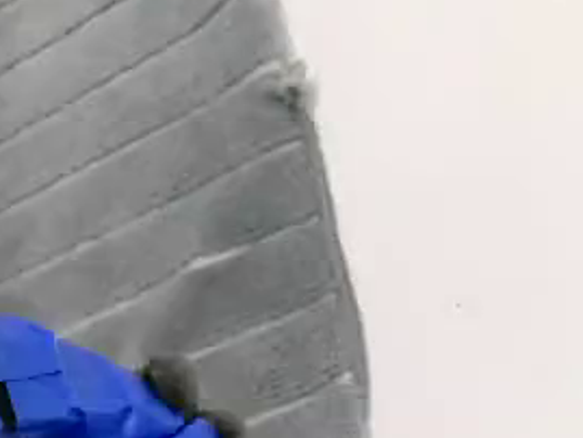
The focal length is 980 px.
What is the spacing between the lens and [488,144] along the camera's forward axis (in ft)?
0.86

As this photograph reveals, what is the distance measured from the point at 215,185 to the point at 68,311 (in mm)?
66

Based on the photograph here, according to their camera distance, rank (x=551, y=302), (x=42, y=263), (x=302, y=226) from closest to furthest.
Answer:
(x=551, y=302) < (x=302, y=226) < (x=42, y=263)

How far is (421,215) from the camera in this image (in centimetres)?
26.7

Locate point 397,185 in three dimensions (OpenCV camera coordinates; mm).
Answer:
(29, -9, 273)

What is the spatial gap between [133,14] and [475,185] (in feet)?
0.47

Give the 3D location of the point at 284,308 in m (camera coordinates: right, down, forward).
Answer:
(-0.002, 0.025, 0.277)

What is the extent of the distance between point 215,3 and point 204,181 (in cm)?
6.0

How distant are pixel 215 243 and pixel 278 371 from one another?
4.7 cm

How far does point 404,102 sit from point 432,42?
18 mm

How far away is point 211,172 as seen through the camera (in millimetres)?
305

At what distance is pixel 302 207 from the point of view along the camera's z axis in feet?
0.93

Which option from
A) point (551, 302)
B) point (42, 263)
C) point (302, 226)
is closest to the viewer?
point (551, 302)

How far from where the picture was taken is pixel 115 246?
1.039 ft

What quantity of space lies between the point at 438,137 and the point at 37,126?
15.3 cm

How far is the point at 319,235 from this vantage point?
27.8 cm

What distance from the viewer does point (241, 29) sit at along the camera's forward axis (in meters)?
0.32

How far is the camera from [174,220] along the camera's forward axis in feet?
1.01

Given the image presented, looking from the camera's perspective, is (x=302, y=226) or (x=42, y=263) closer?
(x=302, y=226)

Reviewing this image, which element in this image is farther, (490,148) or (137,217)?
(137,217)

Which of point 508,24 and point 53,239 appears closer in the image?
point 508,24

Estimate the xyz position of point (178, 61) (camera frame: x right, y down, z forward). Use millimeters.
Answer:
(-37, -50, 324)

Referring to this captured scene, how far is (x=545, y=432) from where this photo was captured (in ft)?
0.77
